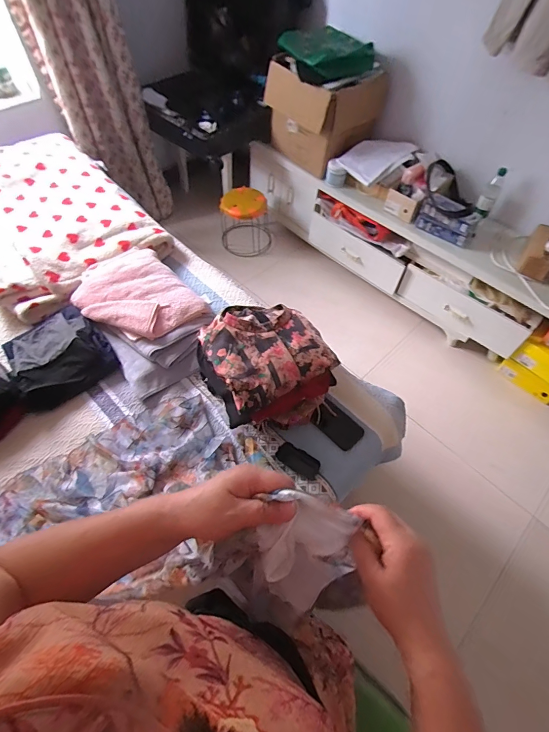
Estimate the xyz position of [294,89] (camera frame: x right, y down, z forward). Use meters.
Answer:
(0.083, -1.172, 1.525)

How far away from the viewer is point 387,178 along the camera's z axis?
159.2 cm

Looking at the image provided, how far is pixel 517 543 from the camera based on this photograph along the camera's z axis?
4.033ft

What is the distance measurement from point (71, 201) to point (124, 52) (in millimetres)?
925

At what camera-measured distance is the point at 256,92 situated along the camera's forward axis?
1795mm

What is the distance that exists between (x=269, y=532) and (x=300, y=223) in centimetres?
193.4

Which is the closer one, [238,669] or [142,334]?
[238,669]

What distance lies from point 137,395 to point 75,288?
0.42 meters

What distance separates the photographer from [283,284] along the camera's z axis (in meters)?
1.97

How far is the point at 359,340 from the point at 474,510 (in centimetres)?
85.7

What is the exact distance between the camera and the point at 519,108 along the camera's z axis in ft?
4.00

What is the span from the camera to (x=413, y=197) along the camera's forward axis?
152.3 centimetres

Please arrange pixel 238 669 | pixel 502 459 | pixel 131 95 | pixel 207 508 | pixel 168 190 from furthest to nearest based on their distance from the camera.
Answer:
pixel 168 190, pixel 131 95, pixel 502 459, pixel 207 508, pixel 238 669

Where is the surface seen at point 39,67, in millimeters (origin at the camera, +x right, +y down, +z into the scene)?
(-1031, -1311, 1582)

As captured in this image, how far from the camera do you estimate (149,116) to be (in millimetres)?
1880

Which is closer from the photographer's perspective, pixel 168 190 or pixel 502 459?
pixel 502 459

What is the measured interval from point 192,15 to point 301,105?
788 millimetres

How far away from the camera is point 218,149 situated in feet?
5.85

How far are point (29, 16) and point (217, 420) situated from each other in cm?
181.5

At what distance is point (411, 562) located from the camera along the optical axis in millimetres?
303

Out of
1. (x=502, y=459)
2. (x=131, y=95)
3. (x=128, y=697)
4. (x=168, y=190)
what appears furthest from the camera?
(x=168, y=190)

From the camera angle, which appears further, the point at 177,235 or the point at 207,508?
the point at 177,235

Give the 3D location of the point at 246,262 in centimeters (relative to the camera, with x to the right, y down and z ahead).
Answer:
(-16.1, -58.9, 204.2)
